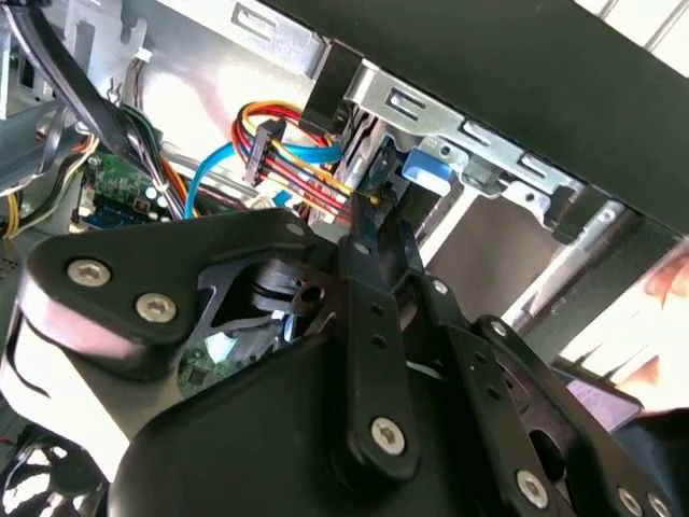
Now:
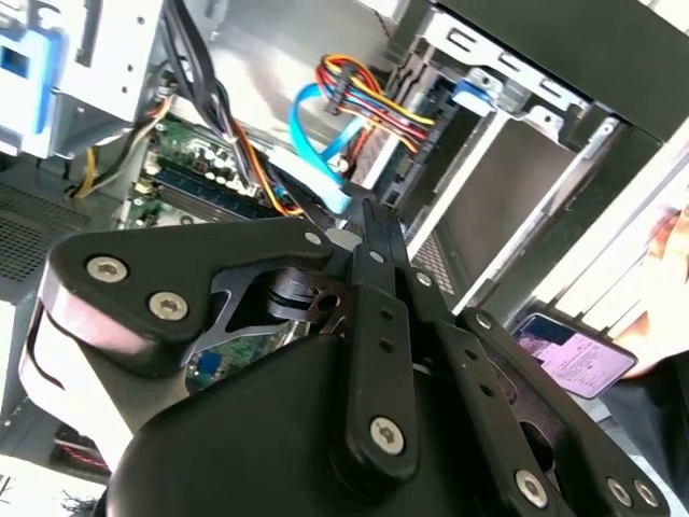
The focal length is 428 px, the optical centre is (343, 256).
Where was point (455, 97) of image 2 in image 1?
[406, 171]
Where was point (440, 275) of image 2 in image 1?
hidden
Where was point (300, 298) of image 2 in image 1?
moved
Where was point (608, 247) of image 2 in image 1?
hidden
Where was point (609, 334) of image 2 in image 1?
[612, 379]
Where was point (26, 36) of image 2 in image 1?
out of view
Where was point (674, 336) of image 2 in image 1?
[685, 385]
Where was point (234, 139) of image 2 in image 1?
[164, 186]
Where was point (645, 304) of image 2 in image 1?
[653, 348]
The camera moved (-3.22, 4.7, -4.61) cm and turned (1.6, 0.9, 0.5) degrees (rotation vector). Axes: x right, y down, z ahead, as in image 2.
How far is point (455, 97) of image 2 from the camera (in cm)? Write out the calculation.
Same point in image 1: (406, 171)
Lens distortion: small
Without the rotation = (406, 171) rotated by (-1.6, -0.9, -0.5) degrees = (398, 183)
Shift in y = 183 - 97 = 86 px
Pixels from centre = 183 - 256 = -73 px
Depth = (focal length * move down - pixels from centre * move ahead) / shift = (428 * 4.7 - (-73) * (-4.61)) / 86 = (2011.6 - 336.53) / 86 = 1675.07 / 86 = 19.5 cm
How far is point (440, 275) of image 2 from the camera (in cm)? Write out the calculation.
Same point in image 1: hidden, so can't triangulate
Depth by eye ~ 29.6 cm
